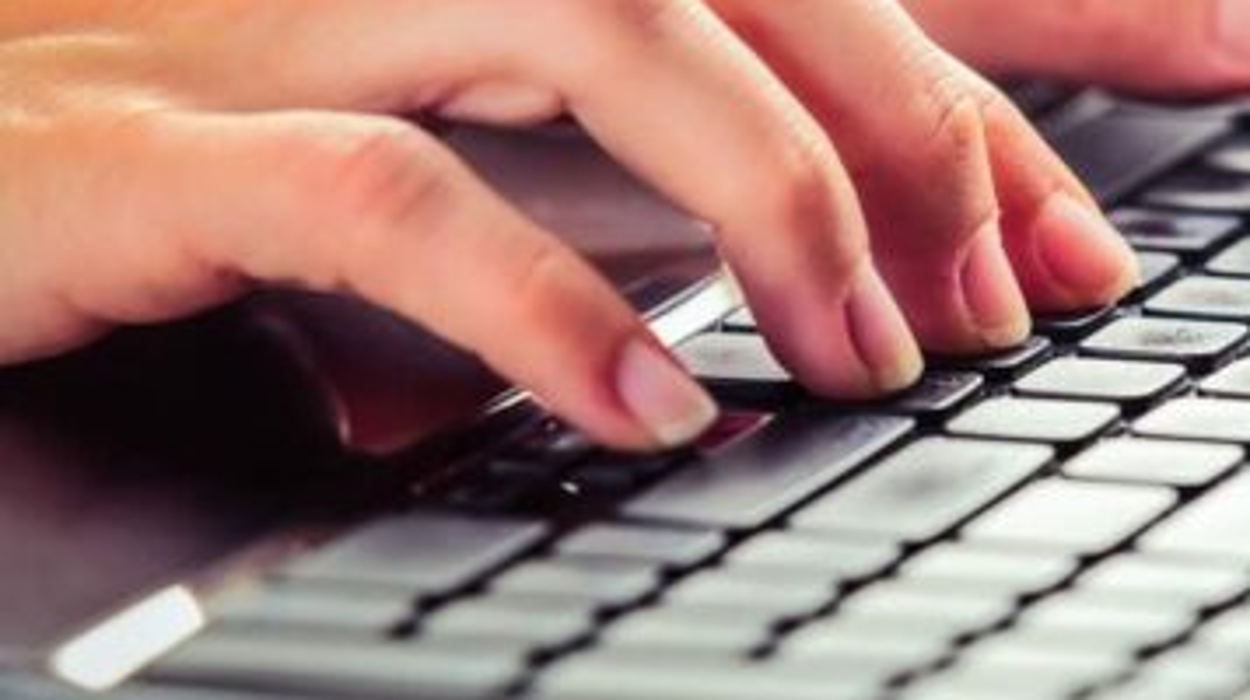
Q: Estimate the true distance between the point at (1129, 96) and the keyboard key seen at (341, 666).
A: 9.0 in
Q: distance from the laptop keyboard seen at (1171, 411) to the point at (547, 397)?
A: 2.7 in
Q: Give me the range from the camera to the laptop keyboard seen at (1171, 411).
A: 23.8 in
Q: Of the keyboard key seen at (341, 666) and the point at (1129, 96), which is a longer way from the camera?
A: The point at (1129, 96)
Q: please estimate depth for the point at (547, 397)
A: 23.7 in
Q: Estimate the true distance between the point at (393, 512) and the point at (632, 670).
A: 2.5 in
